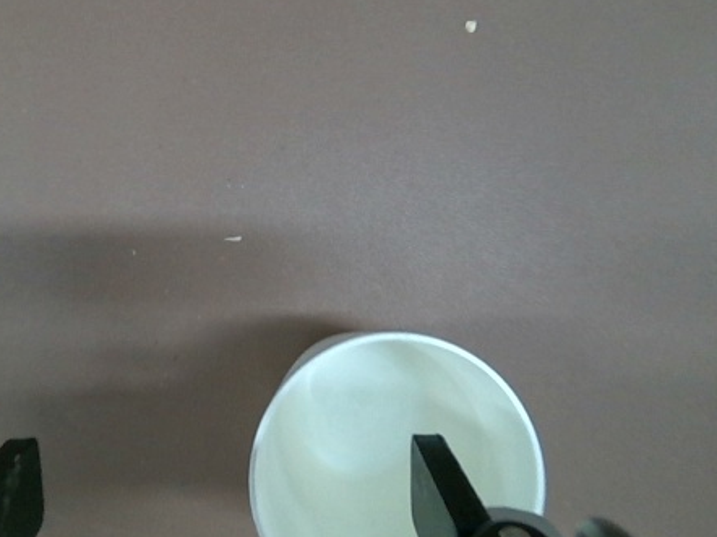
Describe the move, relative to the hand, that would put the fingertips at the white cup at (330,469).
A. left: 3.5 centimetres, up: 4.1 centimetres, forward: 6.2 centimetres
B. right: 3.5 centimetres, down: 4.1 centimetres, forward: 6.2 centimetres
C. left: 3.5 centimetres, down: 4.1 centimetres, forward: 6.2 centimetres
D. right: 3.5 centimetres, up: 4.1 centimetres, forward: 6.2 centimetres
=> B
